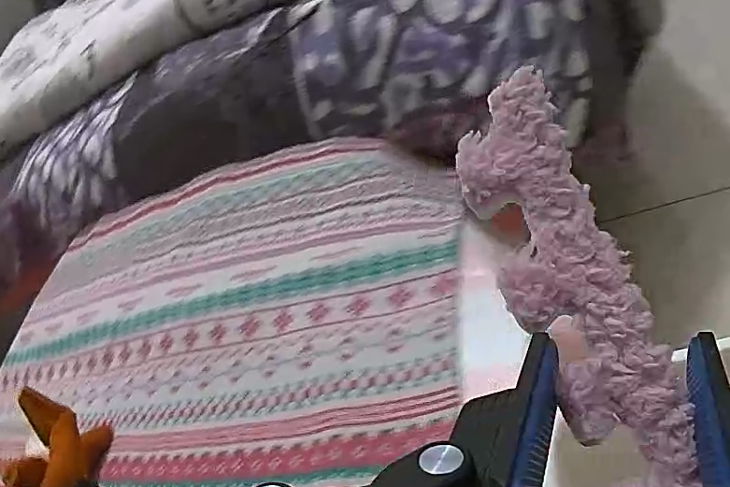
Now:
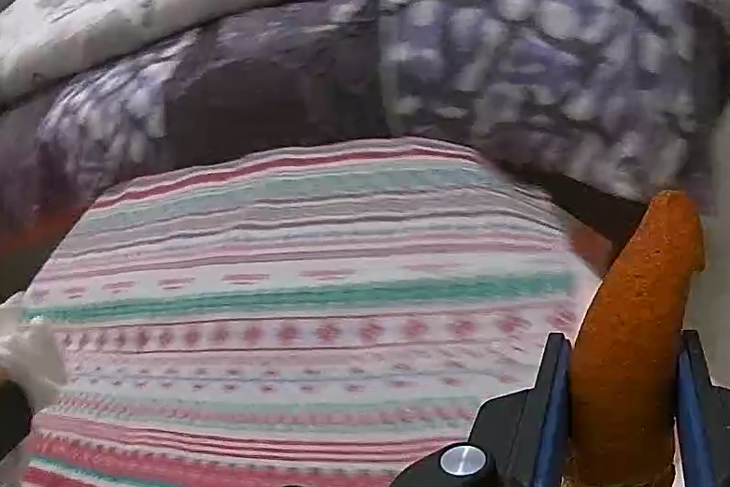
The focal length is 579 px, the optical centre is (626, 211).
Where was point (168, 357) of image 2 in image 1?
[127, 371]
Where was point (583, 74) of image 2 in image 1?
[473, 52]
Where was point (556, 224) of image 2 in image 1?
[455, 199]
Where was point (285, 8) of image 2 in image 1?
[209, 39]
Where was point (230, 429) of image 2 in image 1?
[179, 425]
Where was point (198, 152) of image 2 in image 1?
[148, 185]
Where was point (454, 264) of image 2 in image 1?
[355, 247]
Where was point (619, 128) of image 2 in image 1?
hidden
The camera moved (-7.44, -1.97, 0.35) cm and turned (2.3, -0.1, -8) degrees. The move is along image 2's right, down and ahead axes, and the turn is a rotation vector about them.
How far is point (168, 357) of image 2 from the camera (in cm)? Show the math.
Match in image 1: (127, 371)
Lens distortion: too large to triangulate
Depth by eye ≈ 29.0 cm
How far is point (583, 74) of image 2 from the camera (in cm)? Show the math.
Match in image 1: (473, 52)
Lens distortion: too large to triangulate
Depth by eye ≈ 46.2 cm
